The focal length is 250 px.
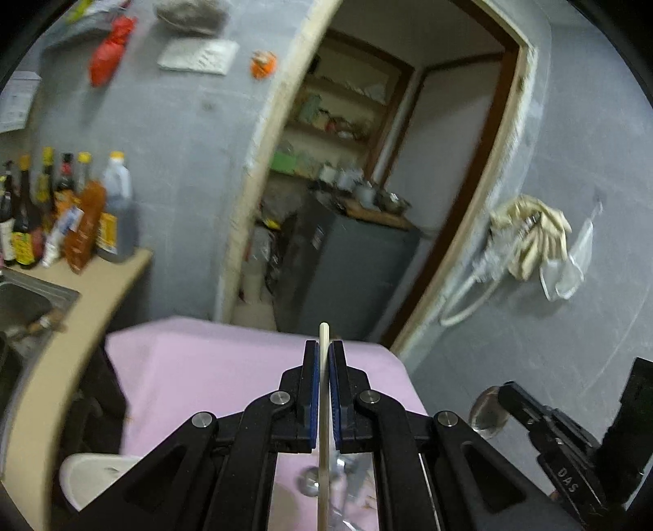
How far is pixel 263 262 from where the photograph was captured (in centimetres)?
162.3

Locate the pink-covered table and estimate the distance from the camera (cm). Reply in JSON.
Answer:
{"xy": [220, 375], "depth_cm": 33.2}

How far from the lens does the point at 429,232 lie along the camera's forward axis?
1.175 m

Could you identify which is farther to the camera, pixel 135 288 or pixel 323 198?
pixel 323 198

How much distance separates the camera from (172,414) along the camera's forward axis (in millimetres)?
253

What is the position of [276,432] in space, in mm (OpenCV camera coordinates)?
(-14, 44, 65)

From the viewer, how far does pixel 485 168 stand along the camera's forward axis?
0.679 m

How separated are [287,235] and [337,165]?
0.731 metres

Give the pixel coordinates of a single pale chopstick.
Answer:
(323, 413)

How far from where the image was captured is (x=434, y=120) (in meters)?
1.188

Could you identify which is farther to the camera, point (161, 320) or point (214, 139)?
point (161, 320)

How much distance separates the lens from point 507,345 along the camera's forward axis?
65.5cm

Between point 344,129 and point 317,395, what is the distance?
6.526 feet

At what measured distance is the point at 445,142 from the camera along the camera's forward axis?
1095mm

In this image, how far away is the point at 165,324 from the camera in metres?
0.366

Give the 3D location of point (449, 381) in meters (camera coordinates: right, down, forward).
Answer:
(0.509, 0.386, 0.856)

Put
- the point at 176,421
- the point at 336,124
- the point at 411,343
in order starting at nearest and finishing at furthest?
the point at 176,421, the point at 411,343, the point at 336,124

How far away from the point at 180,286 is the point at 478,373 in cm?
102.0

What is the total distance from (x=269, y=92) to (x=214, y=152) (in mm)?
187
